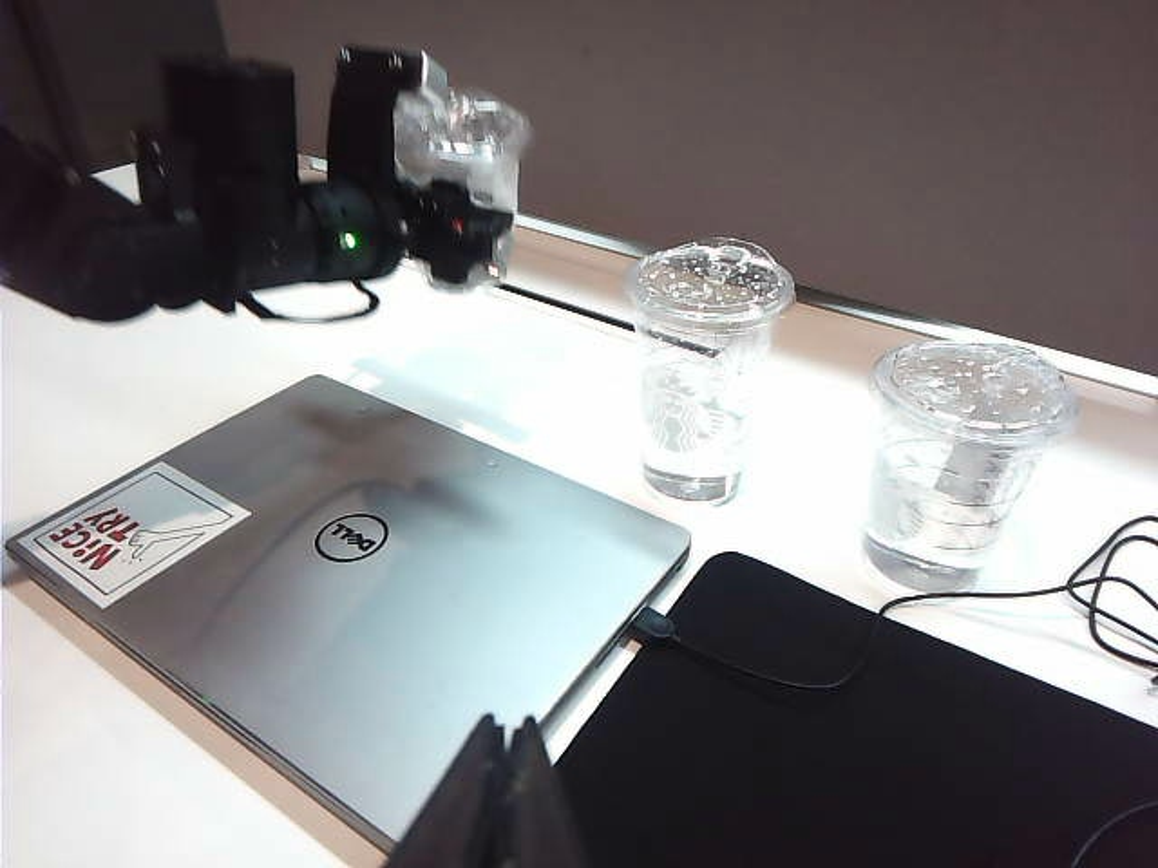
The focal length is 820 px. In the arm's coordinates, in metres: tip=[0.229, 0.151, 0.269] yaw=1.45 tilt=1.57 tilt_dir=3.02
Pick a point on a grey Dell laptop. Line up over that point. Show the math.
Grey Dell laptop: at (355, 579)
Going straight down, the gripper lands: below the image
Gap right in the image ≈ -0.117 m
Gap up in the image ≈ 0.272 m
Image right, in the arm's axes = (cos(yaw), sin(yaw)) = (cos(1.45), sin(1.45)) = (0.121, 0.993)
Image up, in the arm's axes = (-sin(yaw), cos(yaw)) = (-0.993, 0.121)
Move = gap right × image right + gap up × image up = -0.117 × (0.121, 0.993) + 0.272 × (-0.993, 0.121) = (-0.284, -0.083) m
Target = tip + move = (0.229, 0.151) + (-0.284, -0.083) = (-0.055, 0.068) m
Length of the move = √((-0.284)² + (-0.083)²) = 0.296 m
Lined up to begin with (within 0.02 m)? 0.296 ≥ 0.02, so no
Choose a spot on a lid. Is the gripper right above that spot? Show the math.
Lid: at (983, 393)
Going straight down, the gripper lands: below the image
Gap right in the image ≈ 0.204 m
Gap up in the image ≈ 0.306 m
Image right, in the arm's axes = (cos(yaw), sin(yaw)) = (cos(1.45), sin(1.45)) = (0.121, 0.993)
Image up, in the arm's axes = (-sin(yaw), cos(yaw)) = (-0.993, 0.121)
Move = gap right × image right + gap up × image up = 0.204 × (0.121, 0.993) + 0.306 × (-0.993, 0.121) = (-0.279, 0.240) m
Target = tip + move = (0.229, 0.151) + (-0.279, 0.240) = (-0.050, 0.391) m
Length of the move = √((-0.279)² + 0.240²) = 0.368 m
Lined up (within 0.02 m)? 0.368 ≥ 0.02, so no
